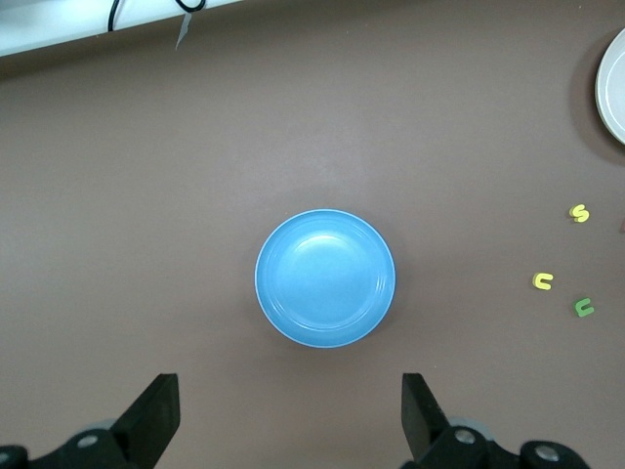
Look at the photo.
Give your best guess for how wide the round mid-blue plate is. Round it. Answer: 20cm
please estimate depth for the round mid-blue plate
Round it. Answer: 55cm
